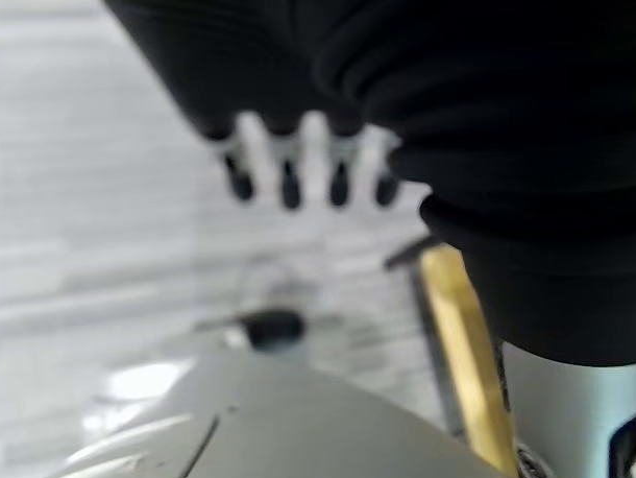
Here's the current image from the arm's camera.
I want to know how far point (x=564, y=383) is from the camera. (in inches)
=> 3.6 inches.
Between point (x=350, y=279) and point (x=252, y=312), how far is it? (in inches)
=> 7.0 inches.
i need the depth for point (x=261, y=212)
(in inches)
=> 23.1 inches.
What's the distance from my viewpoint to point (x=350, y=279)? (in inches)
=> 22.6 inches.
